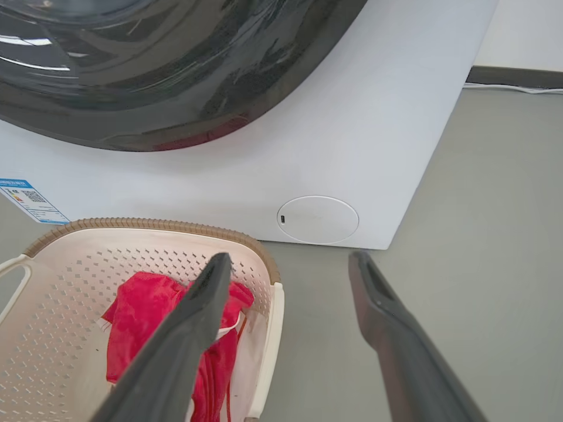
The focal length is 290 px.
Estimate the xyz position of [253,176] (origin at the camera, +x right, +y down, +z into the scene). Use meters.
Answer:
(-0.035, -0.041, 0.356)

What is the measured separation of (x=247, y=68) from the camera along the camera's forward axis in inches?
8.43

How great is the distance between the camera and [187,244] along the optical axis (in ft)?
1.128

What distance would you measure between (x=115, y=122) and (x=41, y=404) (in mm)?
320

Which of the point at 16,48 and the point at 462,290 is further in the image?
the point at 462,290

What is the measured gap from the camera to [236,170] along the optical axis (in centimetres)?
35.1

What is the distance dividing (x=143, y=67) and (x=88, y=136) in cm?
9.8

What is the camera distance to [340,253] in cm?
46.0

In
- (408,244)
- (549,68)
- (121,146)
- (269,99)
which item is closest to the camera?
(269,99)

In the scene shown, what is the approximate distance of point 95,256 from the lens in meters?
0.372

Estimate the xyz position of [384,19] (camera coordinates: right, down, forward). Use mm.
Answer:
(74, -137, 213)

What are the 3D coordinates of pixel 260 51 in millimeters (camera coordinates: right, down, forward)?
(-14, -108, 204)

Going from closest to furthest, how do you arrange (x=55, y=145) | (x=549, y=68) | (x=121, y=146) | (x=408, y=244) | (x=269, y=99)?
(x=269, y=99)
(x=121, y=146)
(x=55, y=145)
(x=408, y=244)
(x=549, y=68)

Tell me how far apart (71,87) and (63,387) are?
34.0 centimetres

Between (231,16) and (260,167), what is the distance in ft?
0.548

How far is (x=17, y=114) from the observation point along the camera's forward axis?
0.271 metres

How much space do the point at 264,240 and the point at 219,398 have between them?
241 millimetres

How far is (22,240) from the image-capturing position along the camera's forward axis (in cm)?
52.9

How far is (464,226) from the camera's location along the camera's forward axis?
0.475 m

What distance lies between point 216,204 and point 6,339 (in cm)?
27.3

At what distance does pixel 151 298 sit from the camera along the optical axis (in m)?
0.386

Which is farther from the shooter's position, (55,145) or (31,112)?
(55,145)

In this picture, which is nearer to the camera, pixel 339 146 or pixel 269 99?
pixel 269 99
